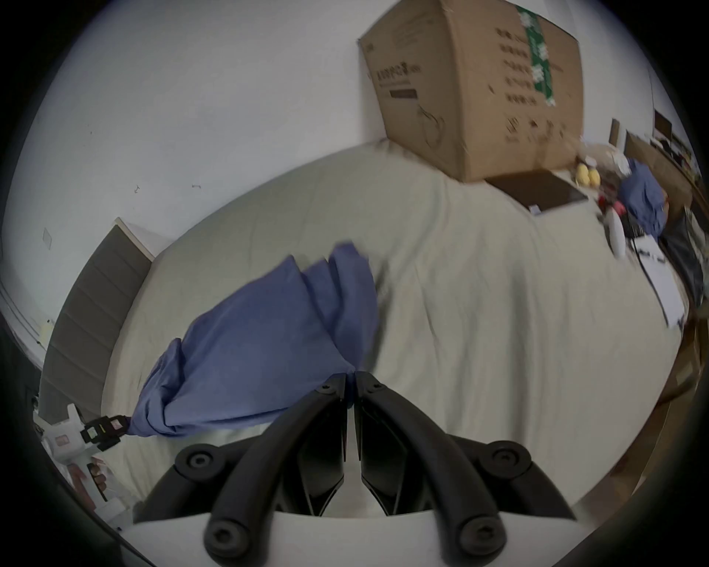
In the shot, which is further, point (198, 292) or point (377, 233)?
point (198, 292)

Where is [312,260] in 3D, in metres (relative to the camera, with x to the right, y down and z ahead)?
(-0.073, -0.041, 0.361)

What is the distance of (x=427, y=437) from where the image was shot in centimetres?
5.3

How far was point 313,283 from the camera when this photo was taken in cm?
30.2

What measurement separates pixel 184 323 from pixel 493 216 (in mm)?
672

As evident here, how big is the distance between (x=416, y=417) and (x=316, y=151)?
97.5 centimetres

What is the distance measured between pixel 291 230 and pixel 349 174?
10.68 inches

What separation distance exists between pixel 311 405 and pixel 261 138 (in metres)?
0.964

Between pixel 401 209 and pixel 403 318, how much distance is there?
0.236 metres

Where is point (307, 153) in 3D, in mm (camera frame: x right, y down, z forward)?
(-202, -567, 784)

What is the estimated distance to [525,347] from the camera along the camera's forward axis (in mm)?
182

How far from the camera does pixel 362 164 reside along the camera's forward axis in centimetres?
60.5

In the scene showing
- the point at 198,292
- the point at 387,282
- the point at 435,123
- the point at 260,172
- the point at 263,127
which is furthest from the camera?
the point at 260,172

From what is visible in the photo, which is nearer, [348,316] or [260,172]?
[348,316]

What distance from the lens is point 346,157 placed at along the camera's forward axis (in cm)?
70.0

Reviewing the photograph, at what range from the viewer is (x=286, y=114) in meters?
0.636

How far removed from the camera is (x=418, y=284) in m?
0.277

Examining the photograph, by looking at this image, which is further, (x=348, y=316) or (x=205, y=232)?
(x=205, y=232)

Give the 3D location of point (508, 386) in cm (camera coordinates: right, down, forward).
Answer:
(16.2, 10.8, 16.5)

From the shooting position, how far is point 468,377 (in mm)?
187

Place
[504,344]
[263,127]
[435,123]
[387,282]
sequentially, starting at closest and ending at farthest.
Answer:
[504,344]
[387,282]
[435,123]
[263,127]

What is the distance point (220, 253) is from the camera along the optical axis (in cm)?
49.7

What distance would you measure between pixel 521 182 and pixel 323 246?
1.635 feet
